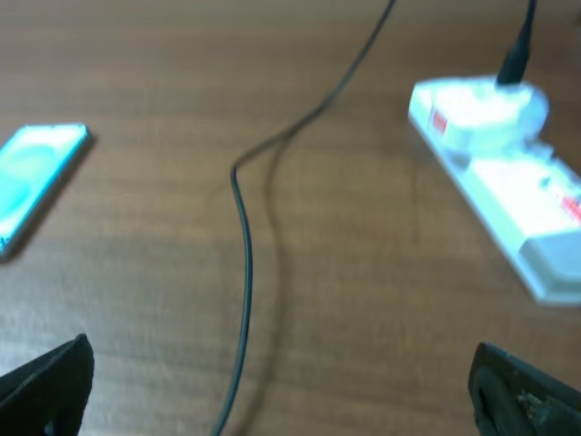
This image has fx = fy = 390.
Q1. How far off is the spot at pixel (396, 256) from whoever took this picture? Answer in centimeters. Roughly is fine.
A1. The depth is 24 centimeters.

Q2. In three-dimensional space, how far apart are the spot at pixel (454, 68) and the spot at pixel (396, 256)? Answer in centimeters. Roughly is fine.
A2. approx 27 centimeters

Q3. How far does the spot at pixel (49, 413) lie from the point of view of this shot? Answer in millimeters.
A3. It's about 78 millimeters away.

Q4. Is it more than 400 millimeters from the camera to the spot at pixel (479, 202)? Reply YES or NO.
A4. NO.

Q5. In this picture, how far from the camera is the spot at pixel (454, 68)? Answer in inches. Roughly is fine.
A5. Depth: 16 inches.

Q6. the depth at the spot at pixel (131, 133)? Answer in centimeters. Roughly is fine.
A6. Approximately 35 centimeters.

